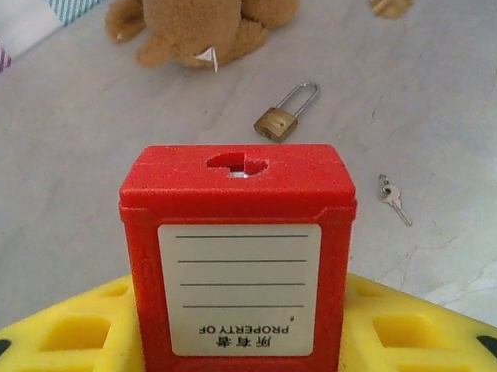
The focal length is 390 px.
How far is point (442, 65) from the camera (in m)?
0.35
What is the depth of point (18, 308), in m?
0.30
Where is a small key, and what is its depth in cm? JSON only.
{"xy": [389, 193], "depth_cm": 28.8}
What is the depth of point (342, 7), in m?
0.45
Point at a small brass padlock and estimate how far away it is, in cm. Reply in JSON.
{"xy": [276, 125], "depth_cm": 33.9}
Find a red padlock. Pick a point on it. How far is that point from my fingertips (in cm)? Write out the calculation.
Where the fingertips would meet: pixel (241, 298), depth ≈ 9.3 cm
Red padlock: pixel (238, 230), depth ≈ 6.3 cm
Forward = object depth - fingertip depth = 6.3 - 9.3 = -3.0 cm
Right of the fingertips ≈ -0.1 cm
Down from the fingertips ≈ -2.2 cm
Straight-line distance = √(forward² + right² + down²) = √((-3.0)² + (-0.1)² + (-2.2)²) = 3.7 cm
